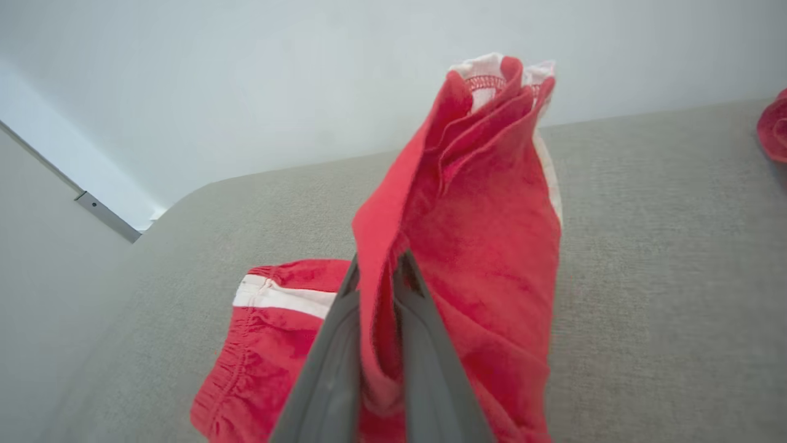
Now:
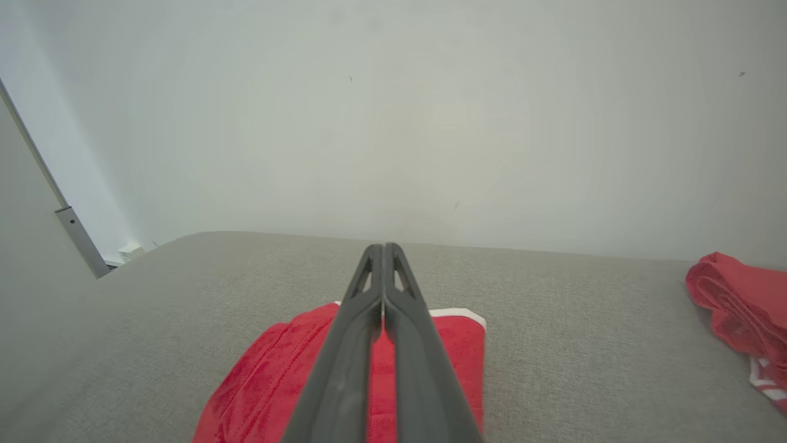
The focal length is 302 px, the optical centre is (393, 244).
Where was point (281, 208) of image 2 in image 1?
[270, 141]
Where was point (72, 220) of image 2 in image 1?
[94, 203]
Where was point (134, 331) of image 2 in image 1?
[147, 305]
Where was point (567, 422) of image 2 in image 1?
[589, 341]
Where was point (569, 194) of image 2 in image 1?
[597, 38]
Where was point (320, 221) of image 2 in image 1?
[312, 146]
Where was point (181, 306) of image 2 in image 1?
[182, 271]
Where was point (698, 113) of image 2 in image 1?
out of view
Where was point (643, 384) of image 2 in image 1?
[692, 280]
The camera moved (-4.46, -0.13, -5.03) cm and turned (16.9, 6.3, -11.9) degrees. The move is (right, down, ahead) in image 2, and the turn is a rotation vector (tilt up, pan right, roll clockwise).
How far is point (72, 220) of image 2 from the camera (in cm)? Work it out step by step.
Same point in image 1: (94, 203)
Lens distortion: too large to triangulate
Depth ≈ 93.5 cm
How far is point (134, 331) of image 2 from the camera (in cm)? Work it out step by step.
Same point in image 1: (147, 305)
Lens distortion: too large to triangulate
Depth ≈ 33.2 cm
